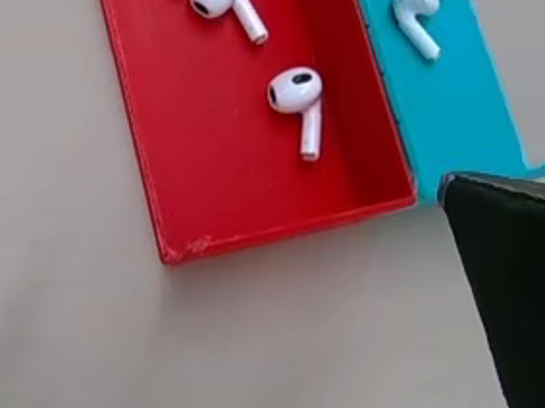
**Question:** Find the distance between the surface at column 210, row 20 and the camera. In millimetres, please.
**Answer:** 249 mm

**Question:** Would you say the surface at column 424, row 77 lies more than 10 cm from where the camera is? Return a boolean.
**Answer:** true

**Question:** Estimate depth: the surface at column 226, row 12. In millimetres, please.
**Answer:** 252 mm

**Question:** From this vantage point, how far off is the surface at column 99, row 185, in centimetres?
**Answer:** 22.4 cm

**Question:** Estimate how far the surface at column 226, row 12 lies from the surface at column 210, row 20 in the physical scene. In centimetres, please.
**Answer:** 0.7 cm

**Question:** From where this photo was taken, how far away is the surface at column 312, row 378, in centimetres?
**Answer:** 23.9 cm

